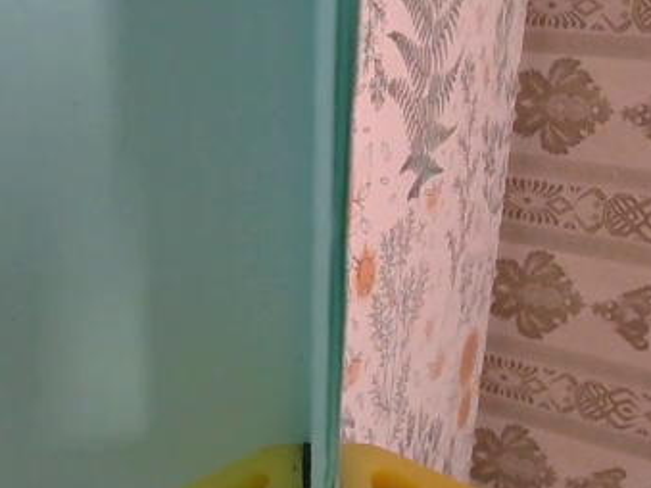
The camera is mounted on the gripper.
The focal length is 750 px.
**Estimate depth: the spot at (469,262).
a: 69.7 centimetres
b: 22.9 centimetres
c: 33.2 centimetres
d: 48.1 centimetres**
d

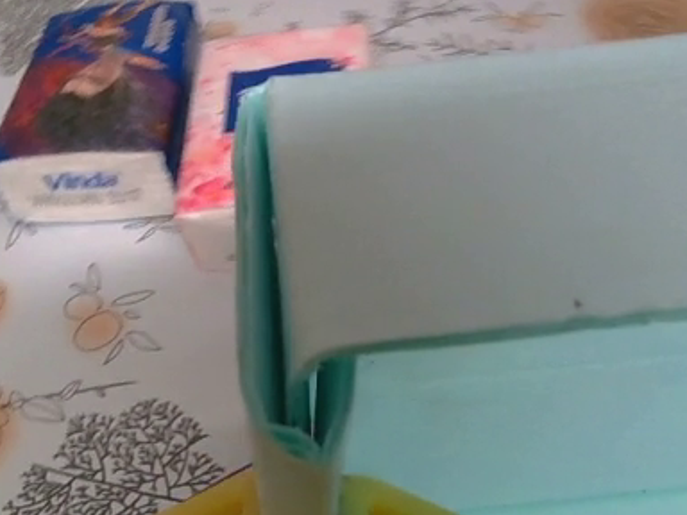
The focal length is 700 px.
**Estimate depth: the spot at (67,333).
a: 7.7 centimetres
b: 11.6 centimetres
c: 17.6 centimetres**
c

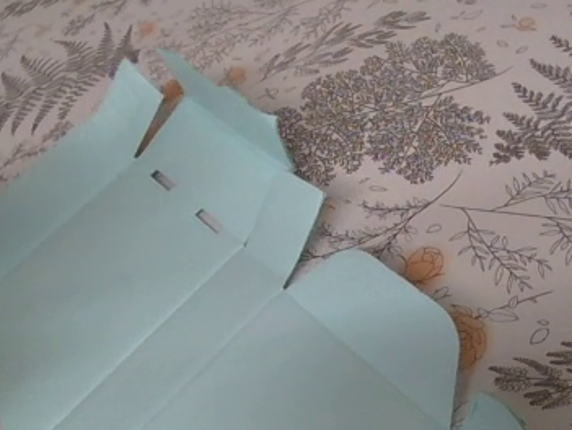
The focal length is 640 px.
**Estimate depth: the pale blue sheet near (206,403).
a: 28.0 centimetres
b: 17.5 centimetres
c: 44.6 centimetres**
a

